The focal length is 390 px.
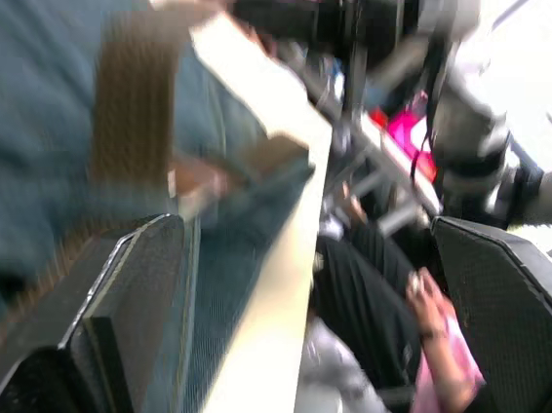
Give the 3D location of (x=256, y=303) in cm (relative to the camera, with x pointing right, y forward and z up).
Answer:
(-1.3, 25.4, -6.4)

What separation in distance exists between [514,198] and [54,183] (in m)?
0.371

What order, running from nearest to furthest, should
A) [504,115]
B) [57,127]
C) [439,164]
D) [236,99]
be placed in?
[57,127] < [504,115] < [439,164] < [236,99]

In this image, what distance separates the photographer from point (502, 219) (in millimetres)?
359

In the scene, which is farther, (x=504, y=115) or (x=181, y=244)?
(x=504, y=115)

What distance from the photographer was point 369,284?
0.990m

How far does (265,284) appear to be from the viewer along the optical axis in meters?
0.274

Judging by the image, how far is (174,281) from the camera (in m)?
0.101

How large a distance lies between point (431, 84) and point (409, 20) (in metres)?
0.038

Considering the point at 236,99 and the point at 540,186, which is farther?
the point at 236,99

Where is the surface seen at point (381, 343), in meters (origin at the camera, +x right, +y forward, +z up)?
(0.257, 0.928, -0.334)

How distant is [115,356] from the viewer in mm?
62

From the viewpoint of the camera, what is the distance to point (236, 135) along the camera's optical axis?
0.364 m

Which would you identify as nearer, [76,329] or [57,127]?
[76,329]

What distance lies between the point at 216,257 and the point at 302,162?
17.5cm

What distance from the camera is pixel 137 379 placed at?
7.0cm

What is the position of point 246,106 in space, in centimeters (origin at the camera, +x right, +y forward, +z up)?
(-3.3, 43.2, 11.1)

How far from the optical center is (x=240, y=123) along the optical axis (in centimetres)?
39.2

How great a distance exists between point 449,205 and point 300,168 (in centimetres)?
14.7

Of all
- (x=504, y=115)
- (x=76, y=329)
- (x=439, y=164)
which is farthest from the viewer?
(x=439, y=164)

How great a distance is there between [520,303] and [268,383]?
7.16 inches

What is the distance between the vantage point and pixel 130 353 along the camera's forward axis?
0.066 meters

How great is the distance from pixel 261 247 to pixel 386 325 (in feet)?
2.528
